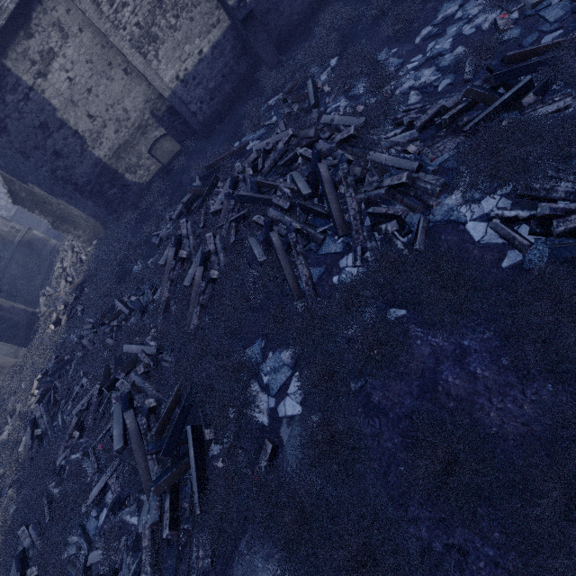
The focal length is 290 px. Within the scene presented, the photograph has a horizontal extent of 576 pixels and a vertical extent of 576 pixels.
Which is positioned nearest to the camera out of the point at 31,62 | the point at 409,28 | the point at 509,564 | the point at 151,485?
the point at 509,564

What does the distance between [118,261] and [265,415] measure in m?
11.3

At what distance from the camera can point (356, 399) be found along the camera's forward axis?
420 cm

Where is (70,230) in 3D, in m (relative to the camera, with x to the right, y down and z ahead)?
(-12.36, -3.25, 16.38)

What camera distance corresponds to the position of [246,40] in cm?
1209

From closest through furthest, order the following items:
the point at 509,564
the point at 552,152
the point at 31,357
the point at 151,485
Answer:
the point at 509,564
the point at 552,152
the point at 151,485
the point at 31,357

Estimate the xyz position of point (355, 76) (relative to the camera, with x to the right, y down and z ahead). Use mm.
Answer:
(1891, -5899, 8016)

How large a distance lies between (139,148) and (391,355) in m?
15.1

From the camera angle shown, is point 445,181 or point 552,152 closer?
point 552,152

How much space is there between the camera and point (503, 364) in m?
3.29

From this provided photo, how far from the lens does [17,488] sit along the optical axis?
8.27 meters

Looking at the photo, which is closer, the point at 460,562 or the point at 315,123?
the point at 460,562

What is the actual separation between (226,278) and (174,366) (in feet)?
8.14

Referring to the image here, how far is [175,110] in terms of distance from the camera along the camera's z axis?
44.4 feet

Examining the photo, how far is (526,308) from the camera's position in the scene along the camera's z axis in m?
3.36

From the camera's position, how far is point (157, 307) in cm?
877

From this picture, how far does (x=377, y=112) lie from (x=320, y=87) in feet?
11.9

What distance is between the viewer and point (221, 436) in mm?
5215

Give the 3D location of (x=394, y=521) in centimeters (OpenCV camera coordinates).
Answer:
(122, 267, 329)

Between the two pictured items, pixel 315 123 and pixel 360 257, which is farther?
pixel 315 123

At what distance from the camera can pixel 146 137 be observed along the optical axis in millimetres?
13680

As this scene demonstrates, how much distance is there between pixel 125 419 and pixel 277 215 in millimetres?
5687

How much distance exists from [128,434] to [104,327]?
17.0ft
